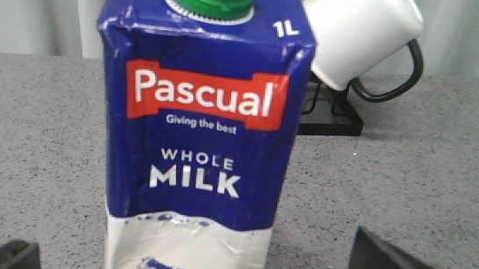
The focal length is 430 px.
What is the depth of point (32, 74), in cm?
53.1
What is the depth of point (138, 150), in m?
0.160
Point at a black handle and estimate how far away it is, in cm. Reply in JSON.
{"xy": [358, 86], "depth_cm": 40.9}
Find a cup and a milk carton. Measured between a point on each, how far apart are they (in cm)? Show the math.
Cup: pixel (364, 17), depth ≈ 35.0 cm
Milk carton: pixel (210, 52), depth ≈ 14.0 cm
Gap in the image plane ≈ 15.4 cm
Depth gap = 35.0 - 14.0 = 21.0 cm
Straight-line distance = √(gap in the image plane² + depth gap²) = √(15.4² + 21.0²) = 26.0 cm
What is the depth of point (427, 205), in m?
0.372
